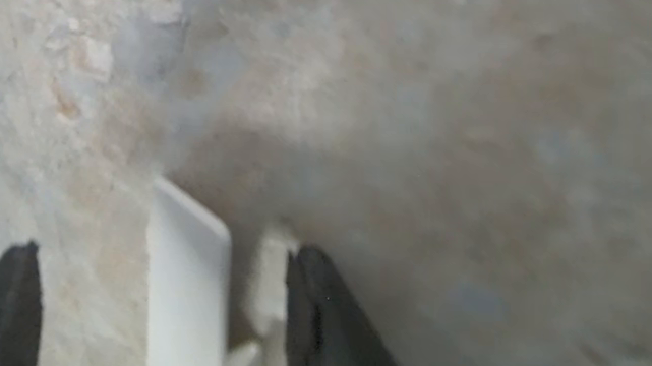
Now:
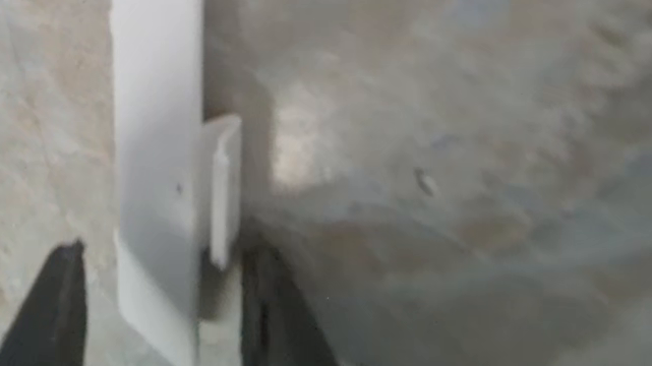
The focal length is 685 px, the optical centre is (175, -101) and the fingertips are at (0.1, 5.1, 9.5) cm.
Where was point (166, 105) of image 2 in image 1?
[193, 329]
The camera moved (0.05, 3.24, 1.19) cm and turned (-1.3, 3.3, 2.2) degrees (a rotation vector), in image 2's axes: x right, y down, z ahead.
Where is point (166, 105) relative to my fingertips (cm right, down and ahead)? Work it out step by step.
Same point in image 1: (193, 329)
Lens distortion: small
Corrected for the turn = (193, 329) rotated by (1.3, -3.3, -2.2) degrees = (170, 307)
Disparity in y = 307 − 105 = 202 px
Pixels from centre = 307 − (-101) = 408 px
Depth = (focal length × move down − pixels from centre × move ahead) / disparity = (685 × 3.24 − 408 × 1.19) / 202 = (2219.4 − 485.52) / 202 = 1733.88 / 202 = 8.6 cm
Right of the camera ≈ -0.1 cm
Down from the camera ≈ 2.4 cm
From the fingertips = (right, down, depth) − fingertips = (-0.1, 2.4, 8.6) − (0.1, 5.1, 9.5) = (-0.2, -2.7, -0.9) cm
If I closed now, would that point be between the fingertips? no
